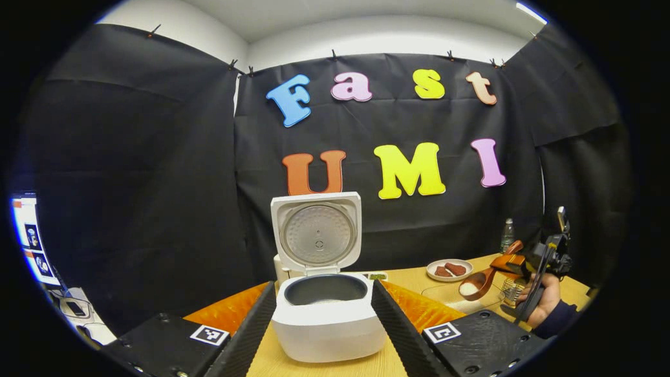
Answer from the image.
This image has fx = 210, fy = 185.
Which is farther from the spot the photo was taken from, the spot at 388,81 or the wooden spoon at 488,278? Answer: the spot at 388,81
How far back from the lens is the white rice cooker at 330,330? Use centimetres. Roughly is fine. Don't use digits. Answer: twenty-five centimetres
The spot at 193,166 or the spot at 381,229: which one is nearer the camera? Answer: the spot at 193,166
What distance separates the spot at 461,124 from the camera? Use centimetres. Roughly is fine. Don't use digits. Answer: ninety-three centimetres
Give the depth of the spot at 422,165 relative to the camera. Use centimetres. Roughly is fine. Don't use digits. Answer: ninety-six centimetres
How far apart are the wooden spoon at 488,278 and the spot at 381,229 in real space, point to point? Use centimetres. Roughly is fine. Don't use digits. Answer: sixty-five centimetres
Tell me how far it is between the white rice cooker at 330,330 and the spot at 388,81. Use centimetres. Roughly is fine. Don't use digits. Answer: one hundred twenty-three centimetres
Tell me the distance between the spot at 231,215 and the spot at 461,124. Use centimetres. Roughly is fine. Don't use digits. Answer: one hundred thirty-three centimetres
